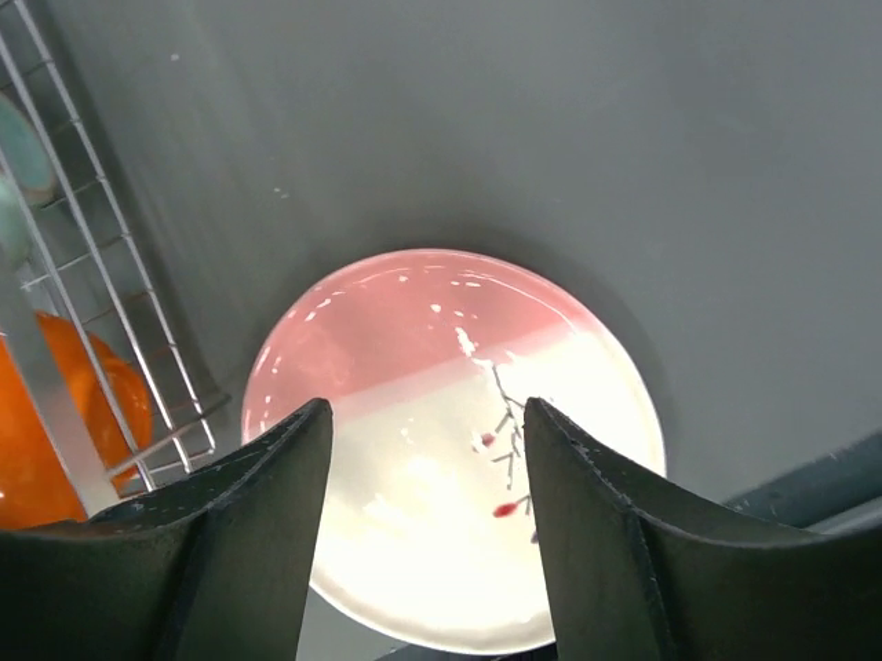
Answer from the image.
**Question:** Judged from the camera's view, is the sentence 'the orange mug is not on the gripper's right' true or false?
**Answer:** true

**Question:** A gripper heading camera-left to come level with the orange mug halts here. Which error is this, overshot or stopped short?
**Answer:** stopped short

